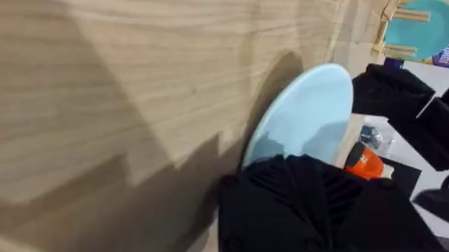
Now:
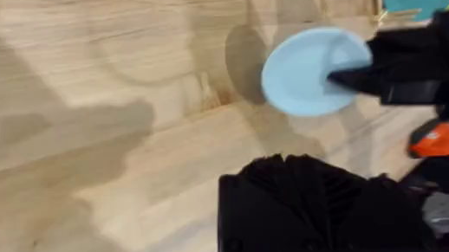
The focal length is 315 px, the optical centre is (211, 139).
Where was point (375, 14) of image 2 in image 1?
[376, 43]
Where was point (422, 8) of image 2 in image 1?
[419, 48]
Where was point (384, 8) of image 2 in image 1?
[384, 39]
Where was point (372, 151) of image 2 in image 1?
hidden
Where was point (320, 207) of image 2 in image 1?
on the gripper
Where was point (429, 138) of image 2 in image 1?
[362, 160]
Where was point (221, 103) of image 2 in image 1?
hidden
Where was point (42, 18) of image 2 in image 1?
out of view
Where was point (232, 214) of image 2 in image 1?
on the gripper
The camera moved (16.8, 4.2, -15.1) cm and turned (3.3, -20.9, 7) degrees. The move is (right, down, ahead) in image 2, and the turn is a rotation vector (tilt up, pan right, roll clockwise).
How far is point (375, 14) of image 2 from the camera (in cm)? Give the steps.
In image 1: (376, 43)
Lens distortion: small
With the camera's turn undone = (376, 43) rotated by (-3.3, 20.9, -7) degrees = (542, 2)
Shift in x = 542 - 375 = 167 px
Pixels from centre = 542 - 211 = 331 px
Depth = (focal length * move right - pixels from centre * move ahead) / shift = (315 * 16.8 - 331 * (-15.1)) / 167 = (5292 - (-4998.1)) / 167 = 10290.1 / 167 = 61.6 cm
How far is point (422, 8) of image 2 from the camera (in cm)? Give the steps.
In image 1: (419, 48)
Lens distortion: small
With the camera's turn undone = (419, 48) rotated by (-3.3, 20.9, -7) degrees = (621, -8)
Shift in x = 621 - 422 = 199 px
Pixels from centre = 621 - 211 = 410 px
Depth = (focal length * move right - pixels from centre * move ahead) / shift = (315 * 16.8 - 410 * (-15.1)) / 199 = (5292 - (-6191)) / 199 = 11483 / 199 = 57.7 cm
